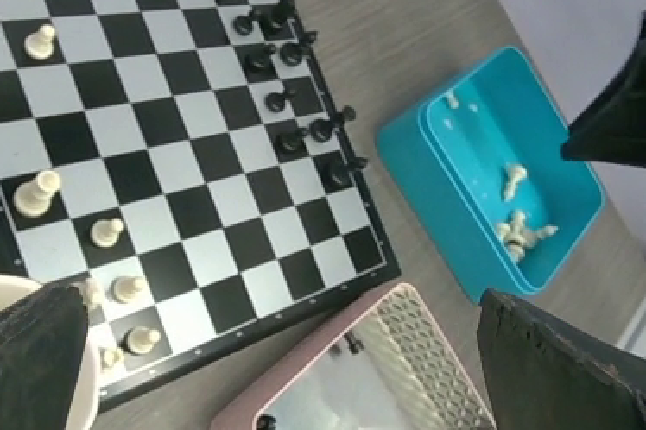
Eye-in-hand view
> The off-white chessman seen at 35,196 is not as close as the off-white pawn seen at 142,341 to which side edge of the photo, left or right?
right
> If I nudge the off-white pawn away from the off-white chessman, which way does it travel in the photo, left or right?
right
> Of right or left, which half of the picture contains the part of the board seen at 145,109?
left
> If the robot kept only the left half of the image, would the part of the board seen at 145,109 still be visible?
yes
